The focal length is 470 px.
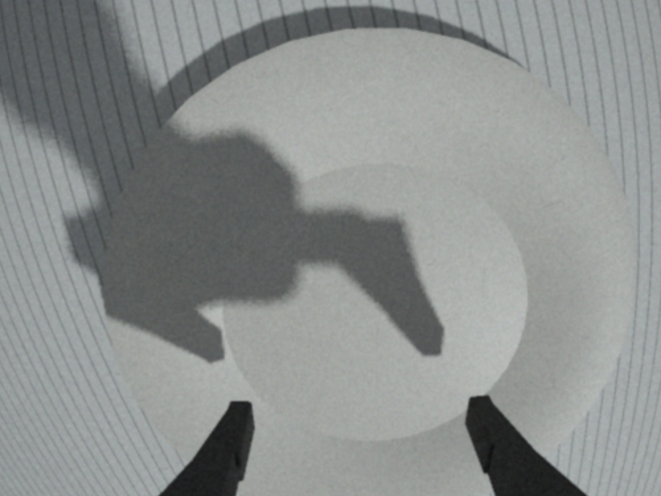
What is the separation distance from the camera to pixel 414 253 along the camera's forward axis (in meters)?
0.184

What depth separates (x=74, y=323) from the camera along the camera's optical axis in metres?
0.202

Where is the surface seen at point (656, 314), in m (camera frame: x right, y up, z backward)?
(0.167, -0.033, -0.197)

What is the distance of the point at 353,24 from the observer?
16.1cm

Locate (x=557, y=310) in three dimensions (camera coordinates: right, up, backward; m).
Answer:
(0.099, -0.027, -0.187)

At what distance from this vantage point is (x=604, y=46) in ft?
0.524

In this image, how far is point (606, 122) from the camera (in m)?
0.170

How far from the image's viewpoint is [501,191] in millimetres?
173

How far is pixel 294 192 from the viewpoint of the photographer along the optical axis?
6.98 inches

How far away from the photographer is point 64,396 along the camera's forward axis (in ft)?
0.709

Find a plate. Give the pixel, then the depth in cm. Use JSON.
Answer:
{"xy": [369, 267], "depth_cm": 18.7}

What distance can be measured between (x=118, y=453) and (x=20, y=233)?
5.18 inches
